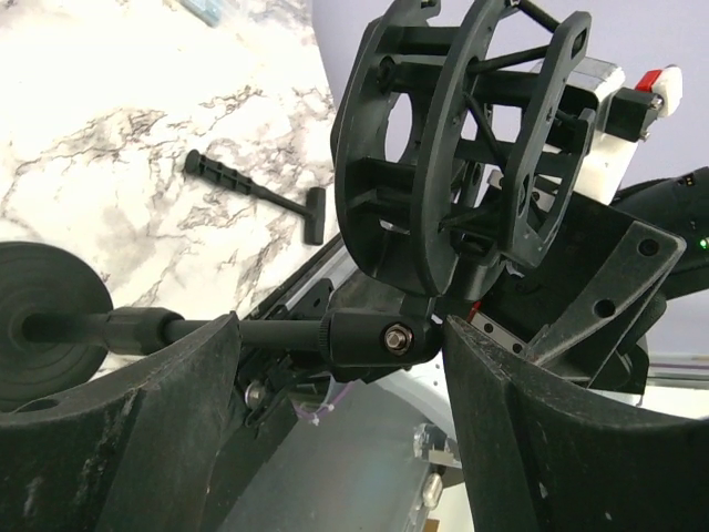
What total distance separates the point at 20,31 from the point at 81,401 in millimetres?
328

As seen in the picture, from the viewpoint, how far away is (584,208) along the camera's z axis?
8.38 inches

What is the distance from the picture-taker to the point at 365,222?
0.388ft

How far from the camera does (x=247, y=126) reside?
0.47 meters

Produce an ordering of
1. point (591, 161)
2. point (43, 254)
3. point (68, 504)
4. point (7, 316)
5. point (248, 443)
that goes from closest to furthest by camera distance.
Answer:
point (68, 504) < point (591, 161) < point (7, 316) < point (43, 254) < point (248, 443)

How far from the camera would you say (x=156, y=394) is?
89 mm

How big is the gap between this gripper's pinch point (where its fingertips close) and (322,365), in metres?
0.33

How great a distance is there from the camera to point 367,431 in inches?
26.08

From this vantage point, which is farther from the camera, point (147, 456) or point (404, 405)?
point (404, 405)

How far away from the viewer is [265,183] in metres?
0.49

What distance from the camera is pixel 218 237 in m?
0.43

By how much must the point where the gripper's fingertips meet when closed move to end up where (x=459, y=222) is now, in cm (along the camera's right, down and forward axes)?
(3.3, -3.1, -3.7)

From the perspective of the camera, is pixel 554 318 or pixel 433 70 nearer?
pixel 433 70

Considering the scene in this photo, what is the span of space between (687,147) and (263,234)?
0.52m

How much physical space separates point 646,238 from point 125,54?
389 mm

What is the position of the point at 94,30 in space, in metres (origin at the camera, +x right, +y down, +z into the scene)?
(-0.200, -0.184, 0.327)

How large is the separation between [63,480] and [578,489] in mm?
73

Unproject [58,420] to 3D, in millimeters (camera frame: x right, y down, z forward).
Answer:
(-43, 21, 62)

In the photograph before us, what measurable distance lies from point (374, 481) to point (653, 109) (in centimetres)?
63.6

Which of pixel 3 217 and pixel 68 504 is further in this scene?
pixel 3 217

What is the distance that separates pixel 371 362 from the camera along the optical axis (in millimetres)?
143

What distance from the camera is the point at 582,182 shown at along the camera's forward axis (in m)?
0.22

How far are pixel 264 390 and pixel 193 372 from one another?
14.53 inches

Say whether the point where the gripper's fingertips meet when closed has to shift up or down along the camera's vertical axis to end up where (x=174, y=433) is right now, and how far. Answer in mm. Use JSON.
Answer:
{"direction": "down", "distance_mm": 18}

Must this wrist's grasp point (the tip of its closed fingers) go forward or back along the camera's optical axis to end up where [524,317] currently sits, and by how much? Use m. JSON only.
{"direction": "forward", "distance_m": 0.100}

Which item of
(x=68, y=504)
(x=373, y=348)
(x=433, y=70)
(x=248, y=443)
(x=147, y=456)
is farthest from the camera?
(x=248, y=443)

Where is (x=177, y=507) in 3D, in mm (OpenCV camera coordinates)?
(-42, 55, 99)
